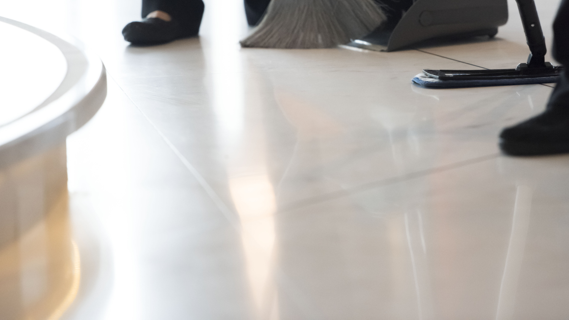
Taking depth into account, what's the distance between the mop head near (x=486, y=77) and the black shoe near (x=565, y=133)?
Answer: approximately 39.4 cm
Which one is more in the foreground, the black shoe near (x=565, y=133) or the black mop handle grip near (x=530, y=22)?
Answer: the black shoe
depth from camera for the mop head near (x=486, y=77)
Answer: approximately 220.4 cm
